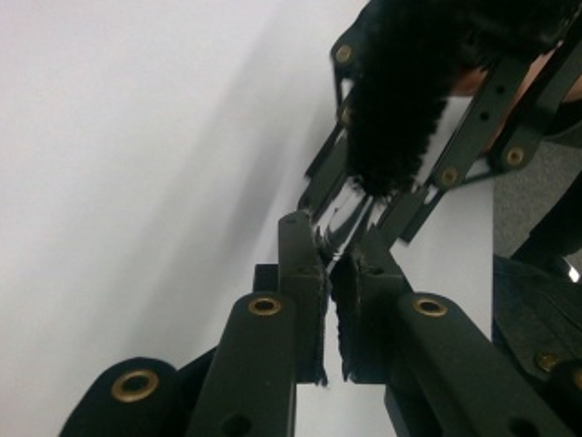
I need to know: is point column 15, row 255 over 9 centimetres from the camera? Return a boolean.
True

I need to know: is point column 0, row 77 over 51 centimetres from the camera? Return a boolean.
False

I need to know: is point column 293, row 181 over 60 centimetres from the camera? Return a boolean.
False

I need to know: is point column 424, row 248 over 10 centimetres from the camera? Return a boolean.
True

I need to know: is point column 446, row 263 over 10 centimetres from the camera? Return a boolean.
True

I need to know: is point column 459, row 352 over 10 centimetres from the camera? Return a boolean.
False

